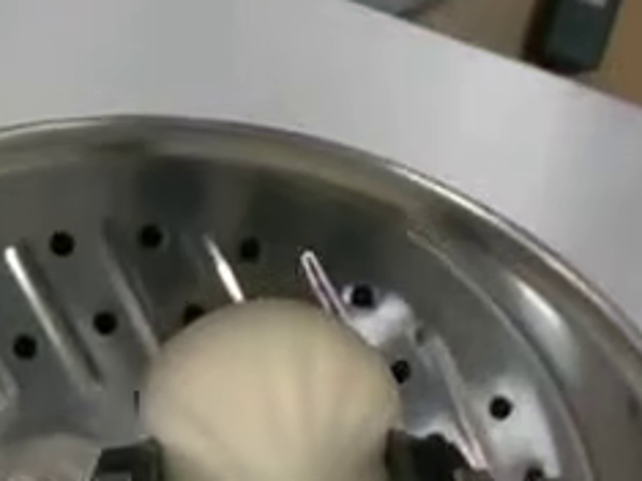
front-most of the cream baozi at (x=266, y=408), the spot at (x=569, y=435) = The cream baozi at (x=266, y=408)
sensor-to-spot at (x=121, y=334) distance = 251mm
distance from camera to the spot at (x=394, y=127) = 415mm
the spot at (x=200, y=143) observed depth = 184mm
